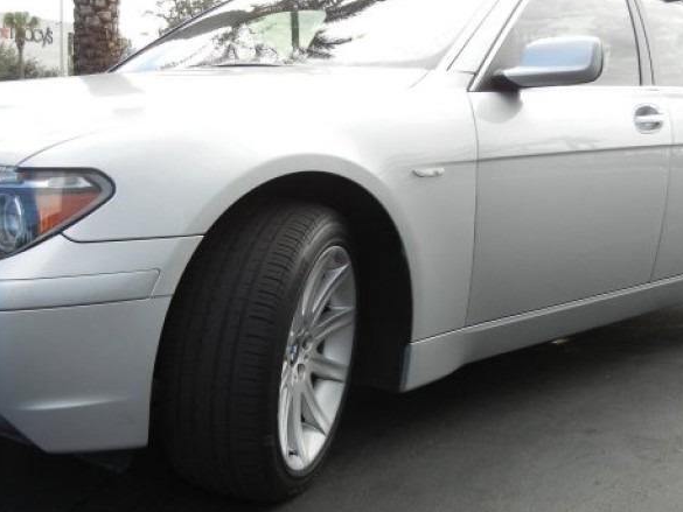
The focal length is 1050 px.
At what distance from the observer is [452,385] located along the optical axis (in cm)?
410

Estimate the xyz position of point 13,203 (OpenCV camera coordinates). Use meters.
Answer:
(-0.71, -0.11, 2.23)

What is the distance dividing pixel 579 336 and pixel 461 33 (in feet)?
6.84

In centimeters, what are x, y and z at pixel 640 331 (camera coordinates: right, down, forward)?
(143, 36, 515)

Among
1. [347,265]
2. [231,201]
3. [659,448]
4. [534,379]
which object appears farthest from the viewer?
[534,379]

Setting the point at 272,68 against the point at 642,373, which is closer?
the point at 272,68

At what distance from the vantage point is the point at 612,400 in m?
3.99

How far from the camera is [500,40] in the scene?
3412 mm

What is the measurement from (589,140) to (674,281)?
0.99m

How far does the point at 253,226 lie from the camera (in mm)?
2622

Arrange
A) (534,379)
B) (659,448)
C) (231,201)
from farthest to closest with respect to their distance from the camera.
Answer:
(534,379), (659,448), (231,201)

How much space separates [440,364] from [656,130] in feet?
4.47

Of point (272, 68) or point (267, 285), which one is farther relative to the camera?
point (272, 68)

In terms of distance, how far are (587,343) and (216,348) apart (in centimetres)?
279

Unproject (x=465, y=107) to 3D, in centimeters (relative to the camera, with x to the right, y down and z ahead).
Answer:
(37, -45, 319)

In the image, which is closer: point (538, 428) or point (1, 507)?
point (1, 507)

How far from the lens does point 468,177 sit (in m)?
3.14

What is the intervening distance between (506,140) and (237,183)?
110 centimetres

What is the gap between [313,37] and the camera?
361 centimetres

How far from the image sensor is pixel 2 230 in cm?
224

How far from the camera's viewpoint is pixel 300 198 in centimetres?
281

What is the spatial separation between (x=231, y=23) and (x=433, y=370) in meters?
1.67

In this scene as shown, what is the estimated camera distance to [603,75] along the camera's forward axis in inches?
151
